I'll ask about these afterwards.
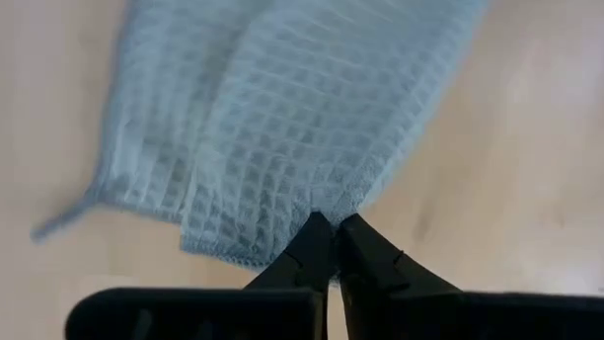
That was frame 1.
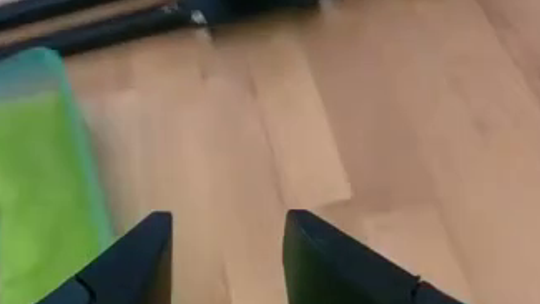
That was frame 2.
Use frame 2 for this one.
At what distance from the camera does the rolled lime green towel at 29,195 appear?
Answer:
0.313 m
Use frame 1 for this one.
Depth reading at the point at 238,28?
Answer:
0.115 m
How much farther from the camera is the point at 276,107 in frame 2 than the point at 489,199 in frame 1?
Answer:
0.240 m
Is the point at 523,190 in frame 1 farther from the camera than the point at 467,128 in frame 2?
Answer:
no
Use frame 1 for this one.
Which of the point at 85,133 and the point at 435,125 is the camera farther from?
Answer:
the point at 435,125
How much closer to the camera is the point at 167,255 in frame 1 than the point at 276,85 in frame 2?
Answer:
0.280 m
